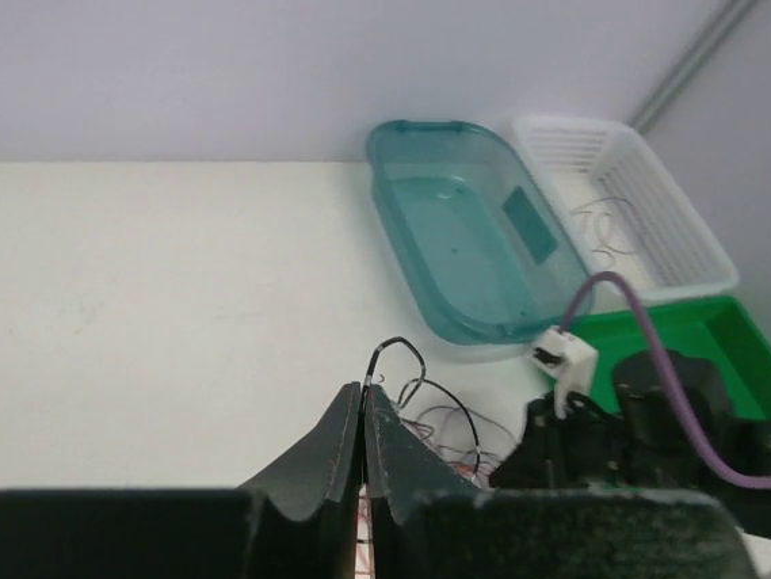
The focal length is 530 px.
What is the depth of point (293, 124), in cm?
72.9
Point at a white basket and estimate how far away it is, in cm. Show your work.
Location: (630, 223)
Opposite edges: (557, 118), (685, 299)
Apparent size = sqrt((685 - 557)**2 + (299 - 118)**2) = 222 px
True size ~ 35.5 cm
Depth = focal length * true size / apparent size = 530 * 35.5 / 222 = 84.8 cm
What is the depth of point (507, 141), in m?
0.84
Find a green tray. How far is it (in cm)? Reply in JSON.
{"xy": [712, 328], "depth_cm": 84.4}
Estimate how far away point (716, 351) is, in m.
0.83
